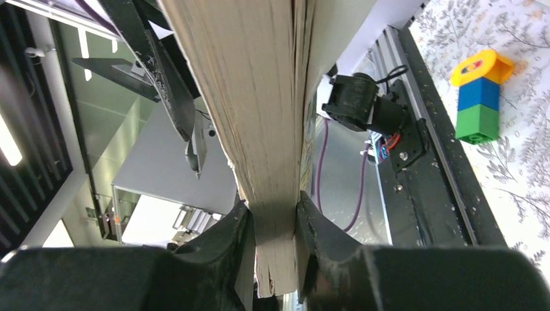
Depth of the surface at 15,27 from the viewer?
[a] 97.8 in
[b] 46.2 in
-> [a] 97.8 in
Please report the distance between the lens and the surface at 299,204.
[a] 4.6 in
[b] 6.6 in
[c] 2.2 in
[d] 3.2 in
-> [a] 4.6 in
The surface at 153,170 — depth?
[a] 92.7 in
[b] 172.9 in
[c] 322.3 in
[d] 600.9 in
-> [a] 92.7 in
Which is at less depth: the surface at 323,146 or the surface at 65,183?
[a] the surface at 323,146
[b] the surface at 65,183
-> [a] the surface at 323,146
